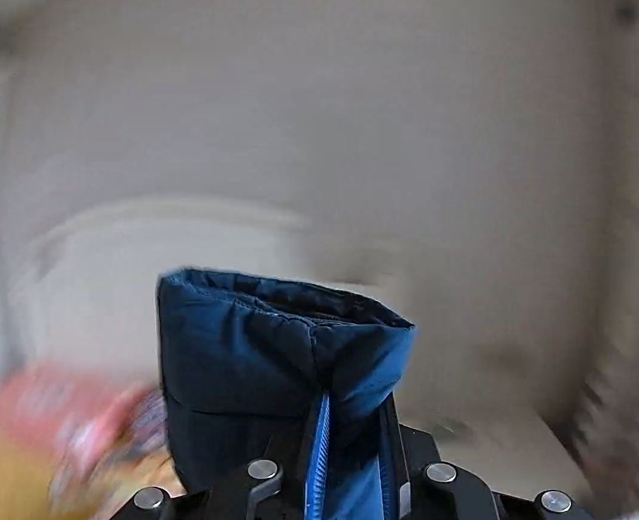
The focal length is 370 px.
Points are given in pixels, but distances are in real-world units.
how far the spot at pixel column 265, row 178 from the spot at pixel column 553, row 41
Answer: About 43.3 in
What's the z-distance of the spot at pixel column 467, row 87 from the camera?
Answer: About 39.9 in
Tell me the distance between the camera and the spot at pixel column 611, row 230.
Answer: About 33.5 in
how far away is the spot at pixel column 472, row 241 from the spot at pixel column 611, row 230
Answer: About 17.5 in
From the camera, how far is the spot at pixel column 265, row 178?
Answer: About 44.2 in
Depth estimate for the spot at pixel column 472, row 241, please.
Answer: About 41.2 in
Depth of the spot at pixel column 537, row 235 from the viewer?
Answer: About 40.0 in
